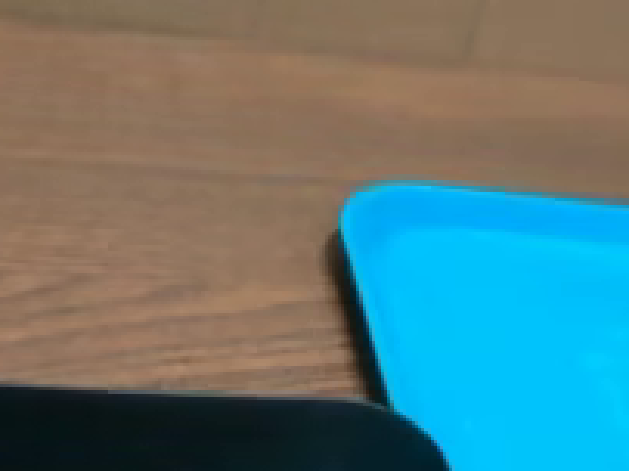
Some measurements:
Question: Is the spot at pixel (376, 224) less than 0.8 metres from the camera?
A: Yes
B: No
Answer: A

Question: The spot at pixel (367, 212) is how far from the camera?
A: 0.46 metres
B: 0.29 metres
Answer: A

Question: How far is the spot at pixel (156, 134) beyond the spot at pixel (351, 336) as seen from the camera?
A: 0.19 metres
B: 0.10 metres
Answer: B

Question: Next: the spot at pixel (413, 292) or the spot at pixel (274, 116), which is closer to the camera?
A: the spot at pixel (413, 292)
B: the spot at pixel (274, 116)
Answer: A

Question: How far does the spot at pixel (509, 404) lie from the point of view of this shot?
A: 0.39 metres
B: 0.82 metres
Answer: A

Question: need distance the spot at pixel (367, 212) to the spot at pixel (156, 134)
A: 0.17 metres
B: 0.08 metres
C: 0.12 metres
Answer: C

